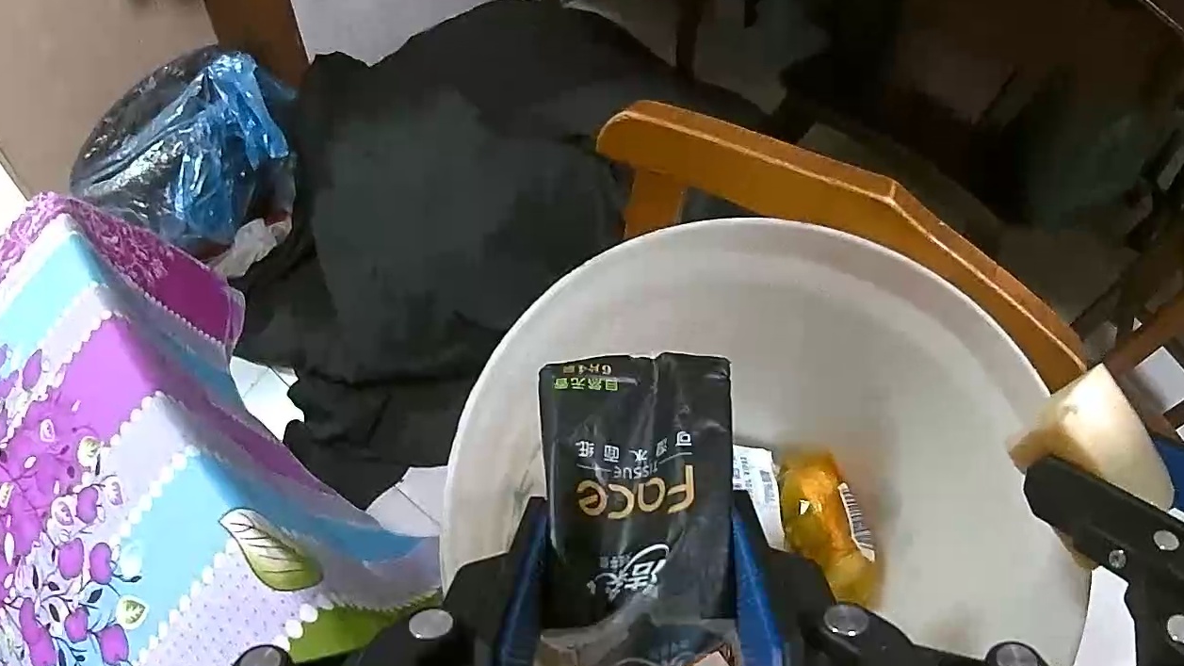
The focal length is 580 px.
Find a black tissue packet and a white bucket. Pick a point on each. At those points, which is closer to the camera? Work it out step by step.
Black tissue packet: at (637, 444), depth ≈ 11.4 cm
White bucket: at (857, 354), depth ≈ 27.3 cm
Compare the depths: 11.4 < 27.3
Answer: black tissue packet
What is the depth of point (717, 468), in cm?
11.2
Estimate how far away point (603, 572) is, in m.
0.101
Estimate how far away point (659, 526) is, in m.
0.104
